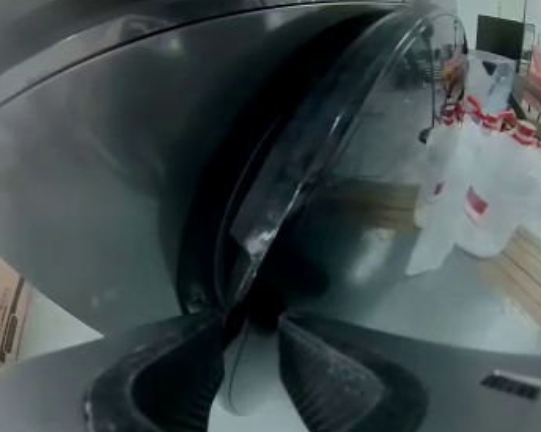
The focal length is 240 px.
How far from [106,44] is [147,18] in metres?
0.021

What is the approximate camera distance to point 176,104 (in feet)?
0.332

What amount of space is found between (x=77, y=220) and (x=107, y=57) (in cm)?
8.2

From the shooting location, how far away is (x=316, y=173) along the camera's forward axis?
0.324ft

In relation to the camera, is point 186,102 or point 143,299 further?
point 143,299

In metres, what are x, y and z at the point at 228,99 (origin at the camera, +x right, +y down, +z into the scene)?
(-0.022, -0.062, 0.116)

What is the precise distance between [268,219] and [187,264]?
7.1 centimetres

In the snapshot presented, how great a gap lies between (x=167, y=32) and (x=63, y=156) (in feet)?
0.239

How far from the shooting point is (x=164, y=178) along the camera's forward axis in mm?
122

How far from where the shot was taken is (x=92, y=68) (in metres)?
0.070

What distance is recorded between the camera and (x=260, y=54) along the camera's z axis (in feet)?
0.366

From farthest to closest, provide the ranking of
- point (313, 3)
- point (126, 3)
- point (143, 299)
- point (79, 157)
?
point (143, 299), point (313, 3), point (79, 157), point (126, 3)

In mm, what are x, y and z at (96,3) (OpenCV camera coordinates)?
(-66, -81, 56)

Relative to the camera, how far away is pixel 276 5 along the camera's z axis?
0.098 meters

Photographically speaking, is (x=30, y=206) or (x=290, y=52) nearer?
(x=30, y=206)

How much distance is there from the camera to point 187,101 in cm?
10.3

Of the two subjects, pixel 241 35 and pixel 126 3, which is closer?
pixel 126 3

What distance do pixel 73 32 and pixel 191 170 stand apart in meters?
0.088

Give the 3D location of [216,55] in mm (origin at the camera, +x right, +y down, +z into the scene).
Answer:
(-25, -78, 98)

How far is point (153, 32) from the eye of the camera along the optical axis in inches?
2.98

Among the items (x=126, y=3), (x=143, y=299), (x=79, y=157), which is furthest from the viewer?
(x=143, y=299)

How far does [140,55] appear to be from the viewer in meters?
0.079

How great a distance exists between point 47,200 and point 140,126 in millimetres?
59
